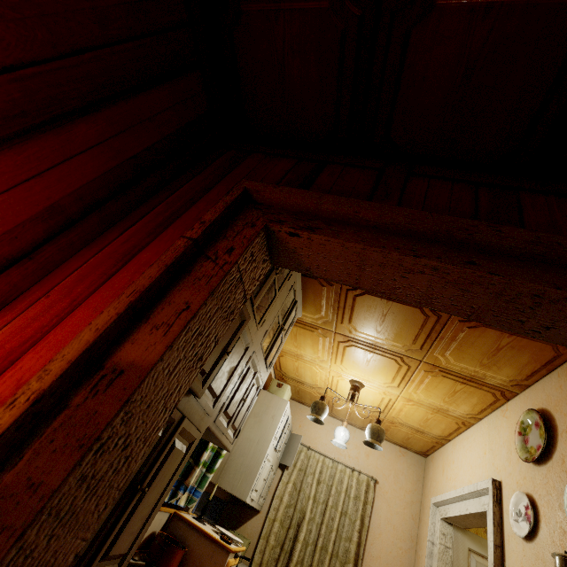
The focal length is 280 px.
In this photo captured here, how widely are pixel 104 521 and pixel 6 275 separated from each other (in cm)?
89

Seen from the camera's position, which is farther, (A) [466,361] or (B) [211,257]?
(A) [466,361]

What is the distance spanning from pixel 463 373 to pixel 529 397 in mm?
450

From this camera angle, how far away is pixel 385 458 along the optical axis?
14.0 ft

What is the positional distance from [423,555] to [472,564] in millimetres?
630

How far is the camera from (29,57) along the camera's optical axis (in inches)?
33.5

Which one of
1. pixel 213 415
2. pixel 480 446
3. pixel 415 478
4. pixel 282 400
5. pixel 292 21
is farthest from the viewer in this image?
pixel 415 478

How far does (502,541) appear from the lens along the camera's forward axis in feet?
6.73

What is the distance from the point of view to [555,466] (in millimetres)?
1774

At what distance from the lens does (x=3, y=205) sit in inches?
35.1

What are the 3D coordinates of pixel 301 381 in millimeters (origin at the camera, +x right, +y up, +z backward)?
(267, -1437, -4160)

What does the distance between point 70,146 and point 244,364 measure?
136cm

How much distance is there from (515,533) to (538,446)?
59cm

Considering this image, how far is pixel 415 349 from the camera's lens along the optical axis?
2543 millimetres

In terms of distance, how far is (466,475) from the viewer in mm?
2865

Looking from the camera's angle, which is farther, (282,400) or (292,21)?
(282,400)

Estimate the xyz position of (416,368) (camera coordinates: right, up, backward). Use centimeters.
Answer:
(129, -83, -274)

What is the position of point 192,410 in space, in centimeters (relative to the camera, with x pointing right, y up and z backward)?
(-42, -59, -132)

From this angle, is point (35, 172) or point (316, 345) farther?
point (316, 345)

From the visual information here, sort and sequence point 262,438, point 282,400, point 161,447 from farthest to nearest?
point 282,400
point 262,438
point 161,447

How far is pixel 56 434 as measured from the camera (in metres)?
0.62

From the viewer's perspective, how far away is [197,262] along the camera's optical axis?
0.96 metres

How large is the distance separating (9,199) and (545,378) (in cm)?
322
